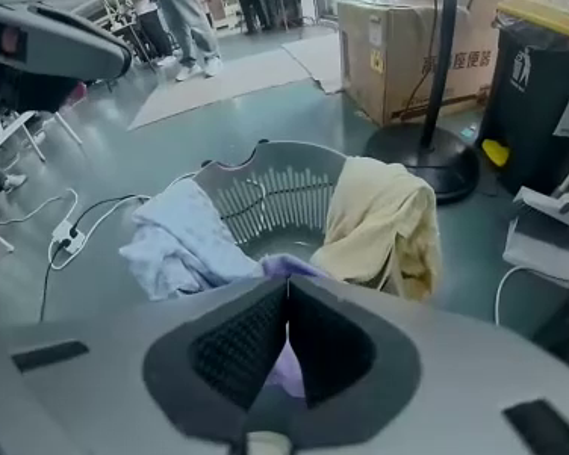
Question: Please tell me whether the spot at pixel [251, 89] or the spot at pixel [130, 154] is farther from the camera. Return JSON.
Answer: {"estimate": "spot at pixel [251, 89]"}

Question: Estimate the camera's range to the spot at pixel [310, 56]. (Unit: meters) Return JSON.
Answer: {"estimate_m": 1.50}

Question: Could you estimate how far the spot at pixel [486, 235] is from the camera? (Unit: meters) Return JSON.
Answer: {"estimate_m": 0.53}

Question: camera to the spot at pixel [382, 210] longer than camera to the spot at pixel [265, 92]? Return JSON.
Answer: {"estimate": false}

